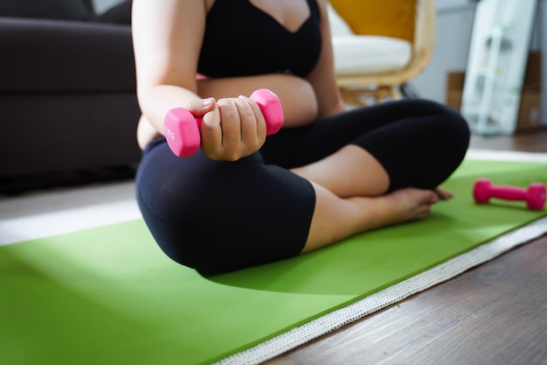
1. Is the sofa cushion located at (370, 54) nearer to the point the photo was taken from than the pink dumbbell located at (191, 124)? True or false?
false
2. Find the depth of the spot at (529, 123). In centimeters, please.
about 398.6 cm
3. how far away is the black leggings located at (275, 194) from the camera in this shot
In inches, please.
about 53.8 in
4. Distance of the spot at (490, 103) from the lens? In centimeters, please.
about 393.9 cm
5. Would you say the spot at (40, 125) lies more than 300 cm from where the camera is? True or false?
false
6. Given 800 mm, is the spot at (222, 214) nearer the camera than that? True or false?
false
